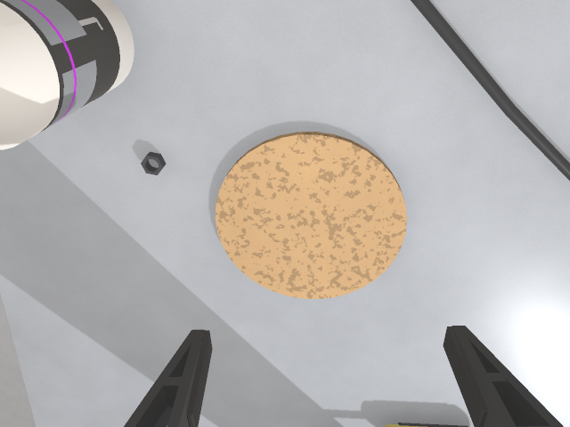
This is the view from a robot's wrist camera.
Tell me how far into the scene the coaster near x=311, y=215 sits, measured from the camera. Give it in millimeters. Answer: It's about 224 millimeters away.
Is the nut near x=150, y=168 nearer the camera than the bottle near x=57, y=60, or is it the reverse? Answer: I'd say the bottle.
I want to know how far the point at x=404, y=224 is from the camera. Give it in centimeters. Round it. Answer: Close to 22 centimeters.
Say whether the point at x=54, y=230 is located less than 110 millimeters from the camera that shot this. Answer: No.
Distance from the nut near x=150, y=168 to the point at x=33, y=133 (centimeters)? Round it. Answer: I get 8 centimeters.
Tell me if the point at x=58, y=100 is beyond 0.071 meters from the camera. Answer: Yes.
